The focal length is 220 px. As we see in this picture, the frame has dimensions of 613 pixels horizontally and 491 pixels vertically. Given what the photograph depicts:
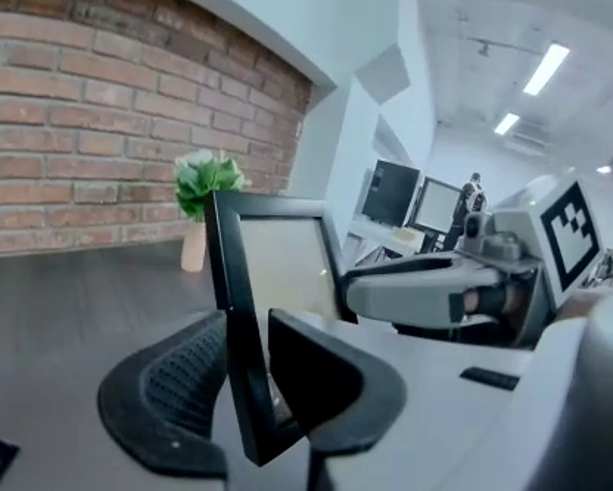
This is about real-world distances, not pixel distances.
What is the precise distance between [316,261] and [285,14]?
0.74 m

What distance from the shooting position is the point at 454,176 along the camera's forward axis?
170.98 inches

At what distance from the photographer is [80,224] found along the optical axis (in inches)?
14.28

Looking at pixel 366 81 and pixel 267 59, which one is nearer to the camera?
pixel 267 59

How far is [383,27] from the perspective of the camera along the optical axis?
25.10 inches

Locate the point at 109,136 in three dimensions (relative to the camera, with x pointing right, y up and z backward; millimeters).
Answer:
(-447, 243, -341)

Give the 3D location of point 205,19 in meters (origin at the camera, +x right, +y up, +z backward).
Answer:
(-0.240, 0.617, -0.373)

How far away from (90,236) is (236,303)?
1.895 feet

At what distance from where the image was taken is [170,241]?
59.3 cm

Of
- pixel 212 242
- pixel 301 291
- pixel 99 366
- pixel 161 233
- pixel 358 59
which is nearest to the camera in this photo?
pixel 212 242

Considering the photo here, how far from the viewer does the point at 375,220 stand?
1831 millimetres

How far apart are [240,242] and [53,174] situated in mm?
542

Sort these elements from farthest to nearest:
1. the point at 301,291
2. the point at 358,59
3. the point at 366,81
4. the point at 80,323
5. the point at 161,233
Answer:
the point at 366,81 → the point at 358,59 → the point at 161,233 → the point at 80,323 → the point at 301,291

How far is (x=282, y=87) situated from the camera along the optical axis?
0.73 meters

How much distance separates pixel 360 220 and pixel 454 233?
97.9 cm

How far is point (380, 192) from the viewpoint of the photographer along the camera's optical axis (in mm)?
1756

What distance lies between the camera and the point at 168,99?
0.42 meters

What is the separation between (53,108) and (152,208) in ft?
1.20

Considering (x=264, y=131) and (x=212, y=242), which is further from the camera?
(x=264, y=131)

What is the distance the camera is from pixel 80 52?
191mm

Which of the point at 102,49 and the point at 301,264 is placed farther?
the point at 102,49

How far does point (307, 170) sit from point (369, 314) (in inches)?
34.97

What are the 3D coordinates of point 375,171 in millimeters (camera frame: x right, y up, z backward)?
(568, 572, -1748)
